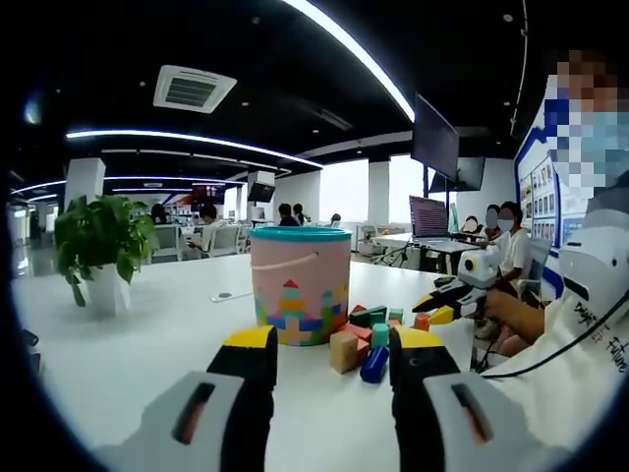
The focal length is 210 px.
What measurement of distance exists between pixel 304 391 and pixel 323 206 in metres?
5.814

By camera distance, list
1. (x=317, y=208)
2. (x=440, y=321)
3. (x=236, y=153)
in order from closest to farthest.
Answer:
(x=440, y=321), (x=236, y=153), (x=317, y=208)

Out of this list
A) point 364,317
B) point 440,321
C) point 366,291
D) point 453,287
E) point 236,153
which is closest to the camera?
point 440,321

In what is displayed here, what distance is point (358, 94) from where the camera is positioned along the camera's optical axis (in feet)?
8.513

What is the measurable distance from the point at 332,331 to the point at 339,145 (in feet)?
15.648

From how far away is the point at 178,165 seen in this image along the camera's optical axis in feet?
16.009

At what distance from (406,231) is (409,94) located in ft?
9.648

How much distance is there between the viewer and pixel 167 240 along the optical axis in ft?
6.663

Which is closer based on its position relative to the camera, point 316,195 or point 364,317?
point 364,317

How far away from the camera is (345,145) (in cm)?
445.5

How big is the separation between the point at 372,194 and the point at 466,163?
357.2 cm

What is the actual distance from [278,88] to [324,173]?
11.658 ft

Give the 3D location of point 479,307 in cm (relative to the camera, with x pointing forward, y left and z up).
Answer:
(29.2, -27.9, -12.7)

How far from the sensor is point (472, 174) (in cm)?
136.0

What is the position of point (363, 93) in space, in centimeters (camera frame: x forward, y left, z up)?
(255.3, -52.7, 220.9)

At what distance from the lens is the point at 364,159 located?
5.151m

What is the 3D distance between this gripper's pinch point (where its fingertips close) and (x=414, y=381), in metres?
0.074

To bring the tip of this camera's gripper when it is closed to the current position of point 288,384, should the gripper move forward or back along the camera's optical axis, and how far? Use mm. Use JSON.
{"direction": "forward", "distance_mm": 108}

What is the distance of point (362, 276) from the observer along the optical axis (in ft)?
2.620

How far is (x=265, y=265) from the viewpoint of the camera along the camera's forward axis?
0.329 metres

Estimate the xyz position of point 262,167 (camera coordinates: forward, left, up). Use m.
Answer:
(5.993, 2.066, 2.238)

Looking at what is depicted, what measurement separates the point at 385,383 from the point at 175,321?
0.441 m

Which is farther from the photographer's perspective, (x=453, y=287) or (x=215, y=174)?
(x=215, y=174)

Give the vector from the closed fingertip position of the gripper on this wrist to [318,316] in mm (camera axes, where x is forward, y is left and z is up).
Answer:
(209, 14, -81)

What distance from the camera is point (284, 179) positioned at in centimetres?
658.6

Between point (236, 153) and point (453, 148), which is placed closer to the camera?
point (453, 148)

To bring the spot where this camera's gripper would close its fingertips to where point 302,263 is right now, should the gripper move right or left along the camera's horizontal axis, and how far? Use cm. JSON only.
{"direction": "left", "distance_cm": 3.8}
